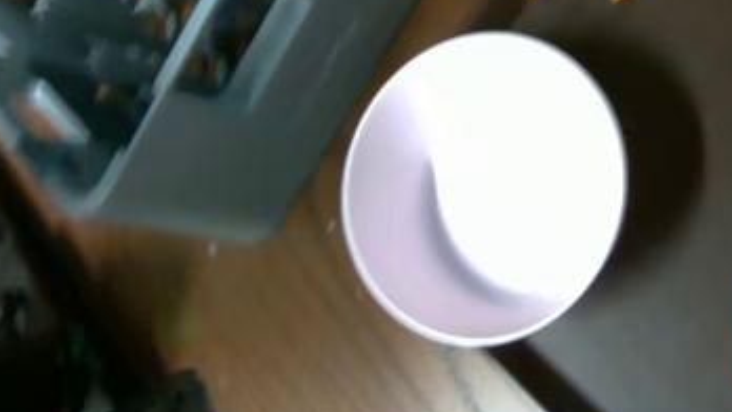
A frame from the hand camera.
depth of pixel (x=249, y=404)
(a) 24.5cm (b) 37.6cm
b
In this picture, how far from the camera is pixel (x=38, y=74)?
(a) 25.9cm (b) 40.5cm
b
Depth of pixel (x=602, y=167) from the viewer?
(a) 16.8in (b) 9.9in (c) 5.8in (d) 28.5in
b
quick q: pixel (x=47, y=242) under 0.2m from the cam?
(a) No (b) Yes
a
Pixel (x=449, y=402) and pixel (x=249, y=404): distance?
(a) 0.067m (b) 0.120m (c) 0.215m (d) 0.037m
b
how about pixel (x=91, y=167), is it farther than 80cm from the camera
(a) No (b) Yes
a
